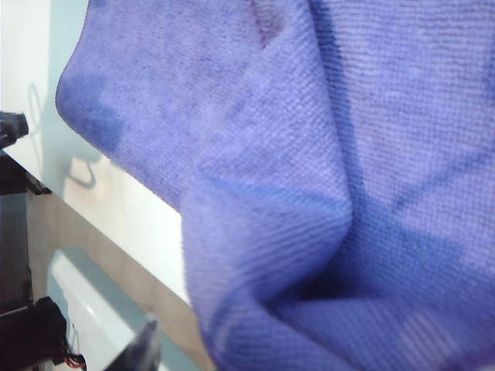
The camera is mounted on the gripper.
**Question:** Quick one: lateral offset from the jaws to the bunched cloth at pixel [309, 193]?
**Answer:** right 2.7 centimetres

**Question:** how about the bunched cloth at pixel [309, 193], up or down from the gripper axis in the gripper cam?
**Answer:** up

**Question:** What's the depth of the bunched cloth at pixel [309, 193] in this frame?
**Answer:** 11.7 centimetres

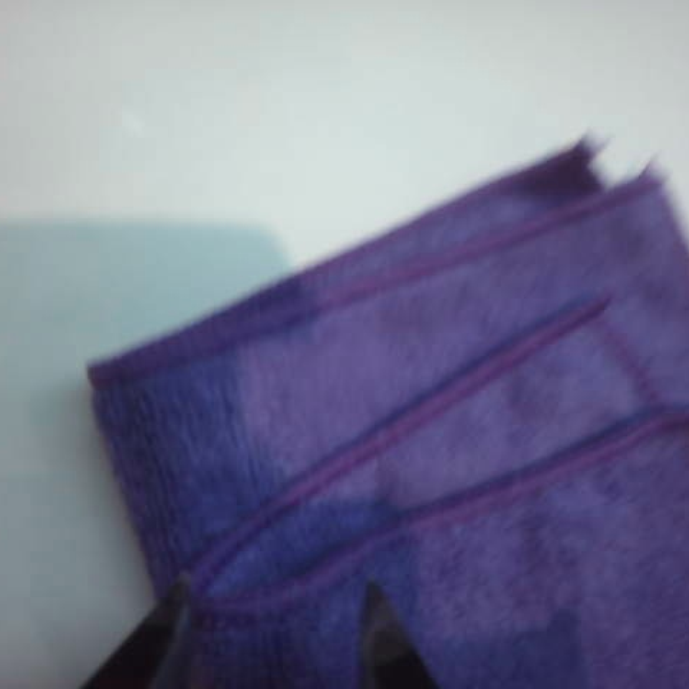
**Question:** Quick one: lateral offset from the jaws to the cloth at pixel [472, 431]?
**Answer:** right 4.0 centimetres

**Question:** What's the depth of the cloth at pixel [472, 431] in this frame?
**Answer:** 15.6 centimetres

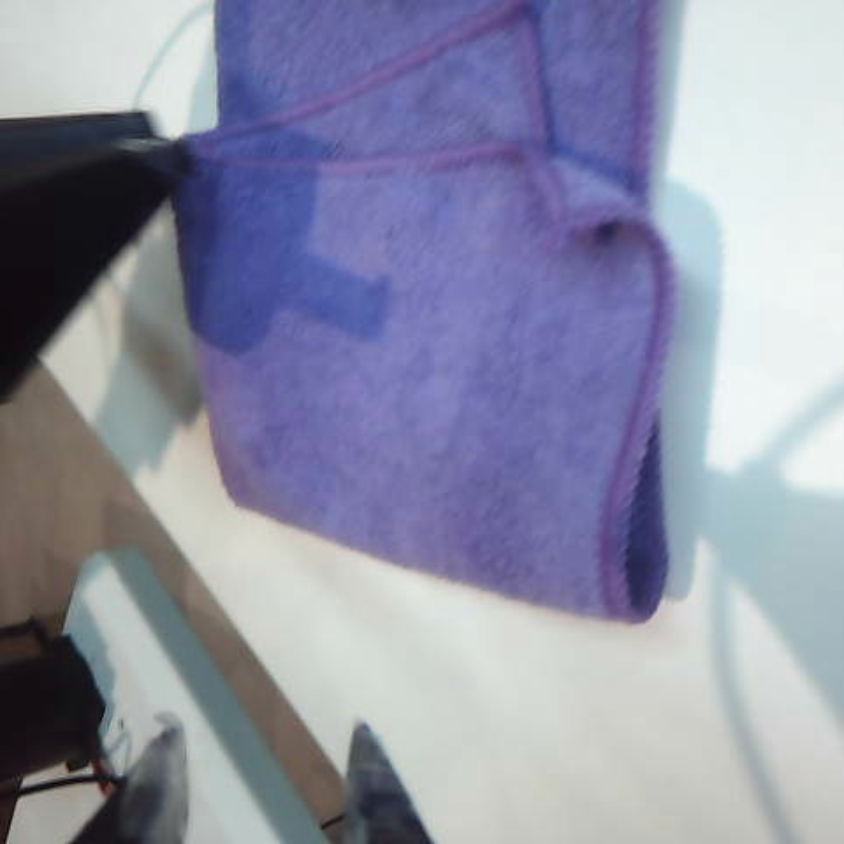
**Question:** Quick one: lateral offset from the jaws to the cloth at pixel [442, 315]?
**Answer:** right 3.1 centimetres

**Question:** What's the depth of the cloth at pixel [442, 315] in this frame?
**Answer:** 20.8 centimetres

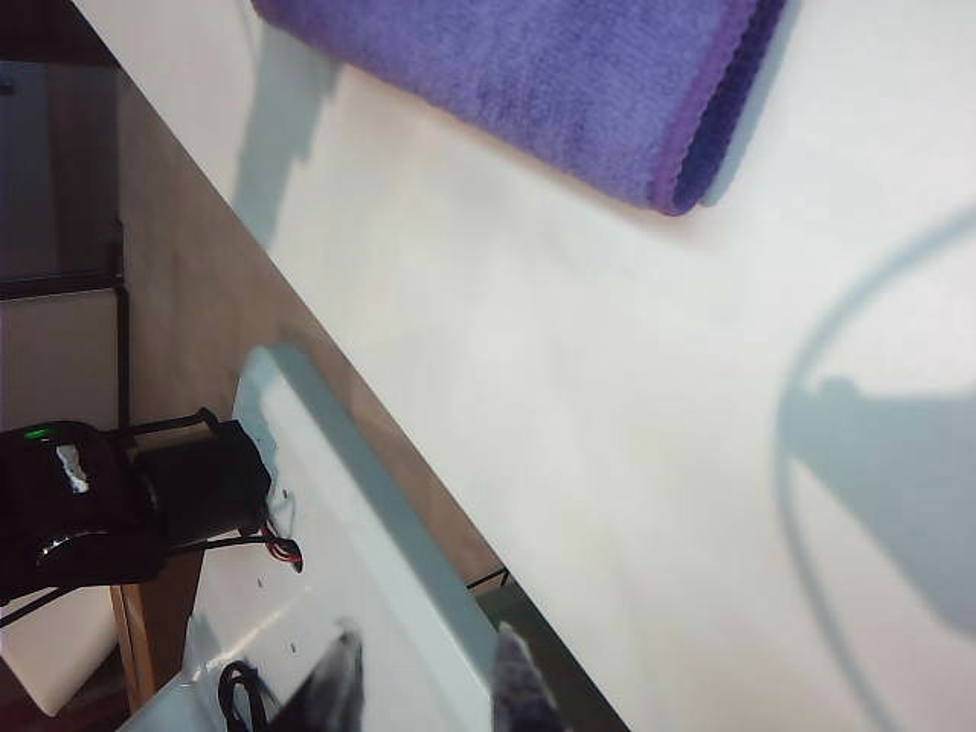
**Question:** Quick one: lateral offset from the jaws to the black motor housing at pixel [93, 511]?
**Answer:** left 18.9 centimetres

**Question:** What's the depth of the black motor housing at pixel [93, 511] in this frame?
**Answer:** 33.6 centimetres

